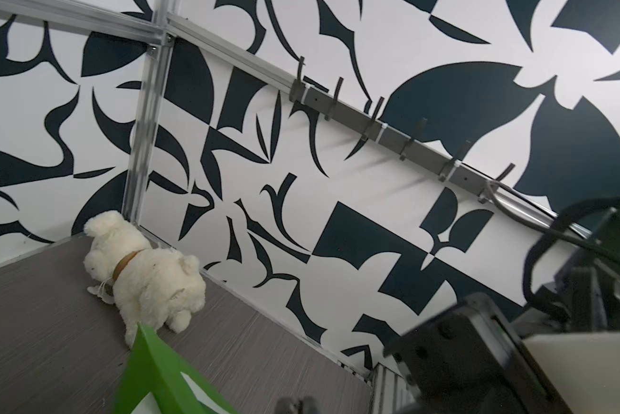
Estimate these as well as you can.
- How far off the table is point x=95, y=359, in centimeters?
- around 0.0 cm
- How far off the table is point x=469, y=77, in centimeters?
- around 57.5 cm
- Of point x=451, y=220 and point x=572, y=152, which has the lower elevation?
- point x=451, y=220
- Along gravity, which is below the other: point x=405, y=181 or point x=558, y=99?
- point x=405, y=181
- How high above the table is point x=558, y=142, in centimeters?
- around 54.9 cm
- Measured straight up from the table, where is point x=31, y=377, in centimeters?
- around 0.0 cm
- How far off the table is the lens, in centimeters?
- around 49.1 cm
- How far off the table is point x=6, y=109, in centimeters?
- around 25.4 cm
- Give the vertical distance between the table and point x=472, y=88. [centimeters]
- around 56.4 cm
